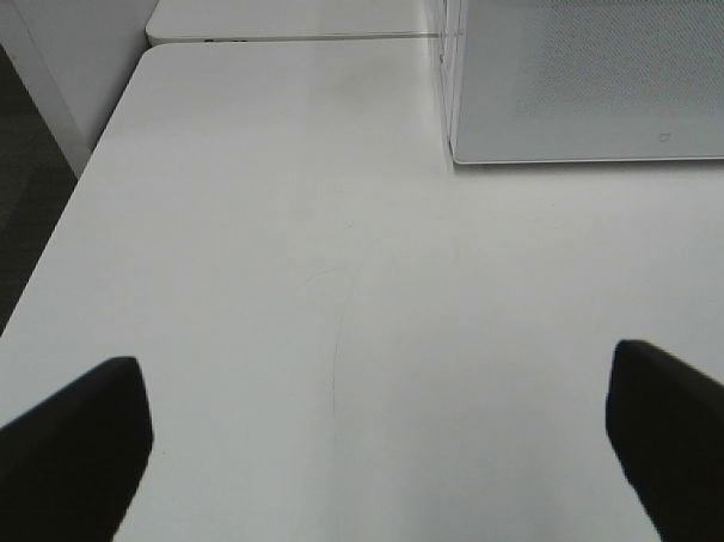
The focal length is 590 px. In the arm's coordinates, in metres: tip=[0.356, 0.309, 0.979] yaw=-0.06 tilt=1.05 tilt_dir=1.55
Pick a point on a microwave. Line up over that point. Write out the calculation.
Microwave: pixel (551, 80)
Spot straight below the gripper: below the picture
Error right in the picture ≈ 0.129 m
Error up in the picture ≈ 0.352 m
Picture right, in the arm's axes = (cos(yaw), sin(yaw)) = (cos(-0.06), sin(-0.06)) = (0.998, -0.060)
Picture up, in the arm's axes = (-sin(yaw), cos(yaw)) = (0.060, 0.998)
Move = error right × picture right + error up × picture up = 0.129 × (0.998, -0.060) + 0.352 × (0.060, 0.998) = (0.150, 0.344) m
New position = tip + move = (0.356, 0.309) + (0.150, 0.344) = (0.506, 0.653) m
Length of the move = √(0.150² + 0.344²) = 0.375 m
Lined up before the move (within 0.02 m)? 0.375 ≥ 0.02, so no
